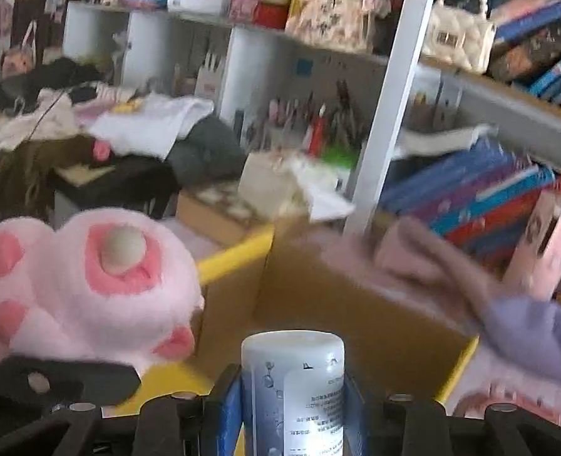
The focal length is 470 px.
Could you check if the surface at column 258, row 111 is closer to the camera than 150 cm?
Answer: Yes.
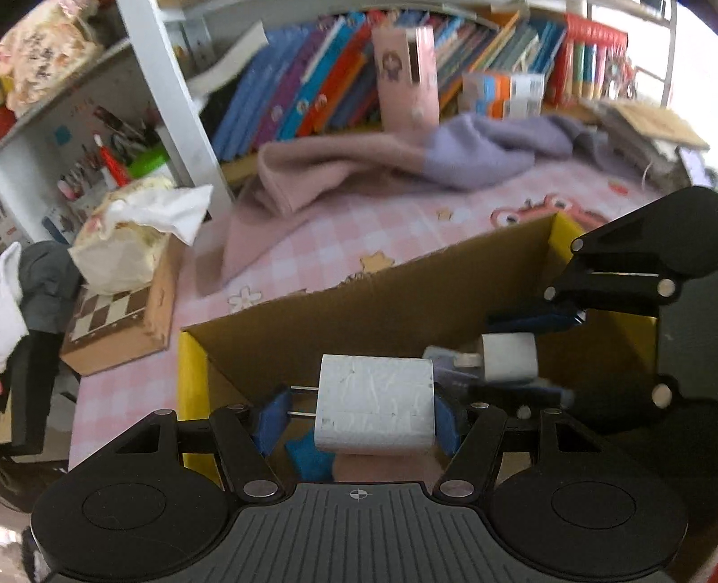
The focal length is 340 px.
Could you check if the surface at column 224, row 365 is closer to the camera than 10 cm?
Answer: No.
